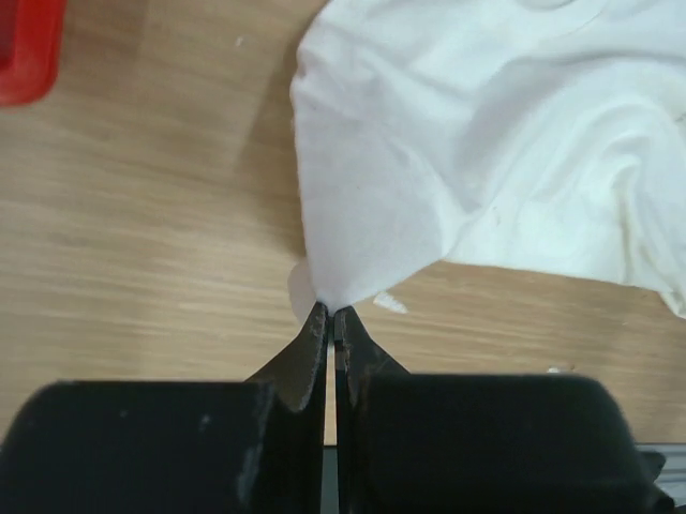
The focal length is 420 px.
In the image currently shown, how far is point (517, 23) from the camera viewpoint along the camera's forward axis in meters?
0.28

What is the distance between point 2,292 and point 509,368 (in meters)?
0.43

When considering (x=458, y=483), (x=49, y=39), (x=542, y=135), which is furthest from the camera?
(x=542, y=135)

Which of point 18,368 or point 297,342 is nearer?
point 297,342

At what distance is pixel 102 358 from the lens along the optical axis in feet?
0.95

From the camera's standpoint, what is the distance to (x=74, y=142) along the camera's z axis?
24.7cm

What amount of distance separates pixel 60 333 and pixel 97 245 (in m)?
0.07

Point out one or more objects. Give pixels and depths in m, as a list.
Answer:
- cloth [482, 161]: 0.288 m

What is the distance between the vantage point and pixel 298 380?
0.08 m

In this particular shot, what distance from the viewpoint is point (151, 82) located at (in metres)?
0.25

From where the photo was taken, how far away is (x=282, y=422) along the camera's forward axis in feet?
0.14

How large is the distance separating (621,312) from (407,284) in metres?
0.28

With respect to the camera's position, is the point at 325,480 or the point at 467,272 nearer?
the point at 325,480

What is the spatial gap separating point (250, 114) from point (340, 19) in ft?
0.28

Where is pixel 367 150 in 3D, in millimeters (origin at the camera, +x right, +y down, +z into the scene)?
(15, -72, 278)

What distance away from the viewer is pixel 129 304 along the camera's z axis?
0.28 meters

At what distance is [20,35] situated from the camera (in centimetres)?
16.5

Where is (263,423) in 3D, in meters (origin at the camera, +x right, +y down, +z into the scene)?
(-0.006, 0.013, 0.033)
